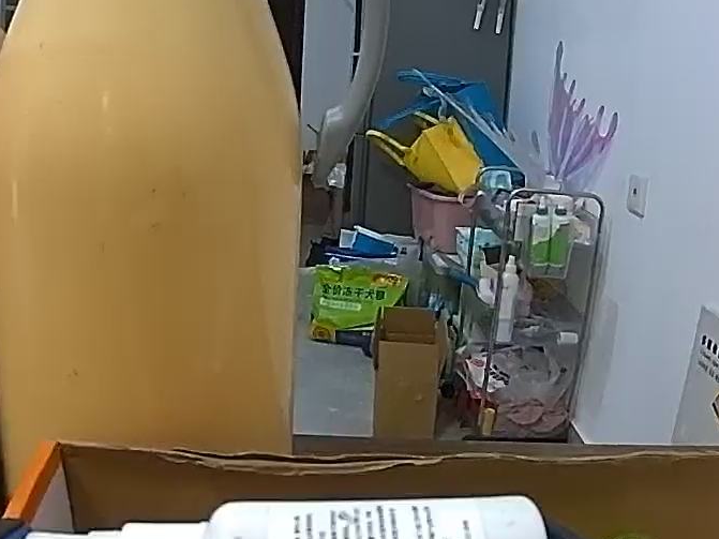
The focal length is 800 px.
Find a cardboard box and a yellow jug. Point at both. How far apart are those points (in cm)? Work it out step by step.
Cardboard box: at (406, 337), depth ≈ 205.1 cm
Yellow jug: at (138, 123), depth ≈ 28.2 cm
Difference in the image plane ≈ 38.5 cm
Depth difference = 205.1 - 28.2 = 176.9 cm
Total distance = √(difference in the image plane² + depth difference²) = √(38.5² + 176.9²) = 181.0 cm
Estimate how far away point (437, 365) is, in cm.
202.4
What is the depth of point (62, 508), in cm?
28.9
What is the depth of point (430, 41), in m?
2.686
